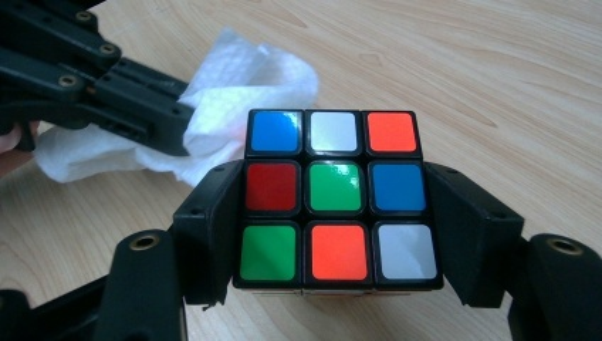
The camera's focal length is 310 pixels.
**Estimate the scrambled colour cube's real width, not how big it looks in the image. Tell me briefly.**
The real-world width of the scrambled colour cube is close to 4.9 centimeters.

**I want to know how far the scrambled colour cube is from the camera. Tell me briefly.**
The z-distance from the camera to the scrambled colour cube is 8.0 centimeters.

